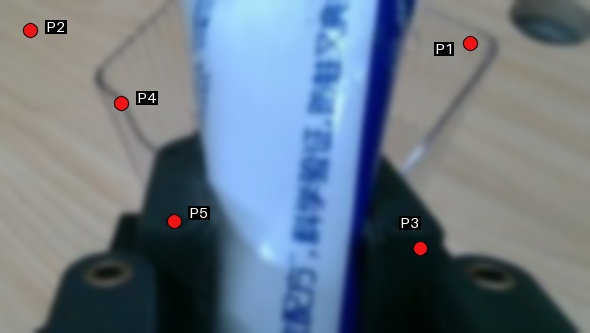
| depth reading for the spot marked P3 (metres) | 0.08 |
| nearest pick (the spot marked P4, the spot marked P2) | spot marked P4 |
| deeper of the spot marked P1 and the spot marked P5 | spot marked P1 |
